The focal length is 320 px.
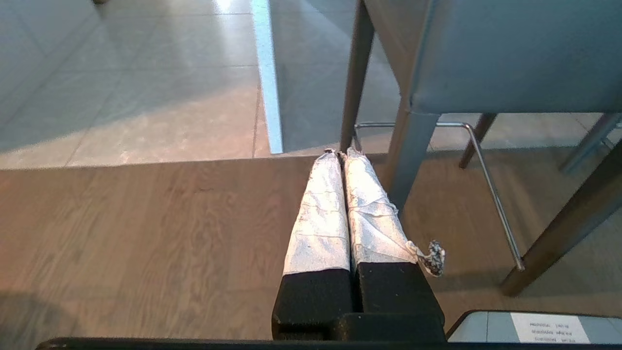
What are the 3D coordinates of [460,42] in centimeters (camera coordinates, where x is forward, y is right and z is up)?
(28.8, 13.4, 12.8)

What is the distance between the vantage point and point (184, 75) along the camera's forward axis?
4.313ft

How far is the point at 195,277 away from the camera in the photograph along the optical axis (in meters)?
0.754

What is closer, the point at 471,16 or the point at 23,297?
the point at 471,16

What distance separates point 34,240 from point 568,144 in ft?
5.424

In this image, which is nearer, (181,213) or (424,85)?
(424,85)

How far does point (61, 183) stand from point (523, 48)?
3.777ft

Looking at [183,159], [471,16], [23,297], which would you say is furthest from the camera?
[183,159]

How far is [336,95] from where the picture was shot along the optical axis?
1.246m

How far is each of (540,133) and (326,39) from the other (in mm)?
1009

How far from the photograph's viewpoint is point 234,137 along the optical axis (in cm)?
107.3

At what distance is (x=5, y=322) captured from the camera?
682mm

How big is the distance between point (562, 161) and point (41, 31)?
1993 mm

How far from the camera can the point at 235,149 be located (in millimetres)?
1034

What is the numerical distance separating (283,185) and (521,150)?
2.652ft

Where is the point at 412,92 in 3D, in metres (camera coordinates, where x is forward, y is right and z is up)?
(0.336, 0.105, 0.094)

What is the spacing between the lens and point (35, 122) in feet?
3.613

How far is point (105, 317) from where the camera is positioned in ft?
2.272

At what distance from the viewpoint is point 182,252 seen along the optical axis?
795 millimetres

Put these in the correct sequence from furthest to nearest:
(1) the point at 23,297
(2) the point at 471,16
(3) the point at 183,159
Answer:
(3) the point at 183,159 > (1) the point at 23,297 > (2) the point at 471,16

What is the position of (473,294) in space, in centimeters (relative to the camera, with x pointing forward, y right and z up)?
(74.4, 37.6, -27.0)

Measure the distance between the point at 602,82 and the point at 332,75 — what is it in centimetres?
108.7

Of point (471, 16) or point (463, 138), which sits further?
point (463, 138)
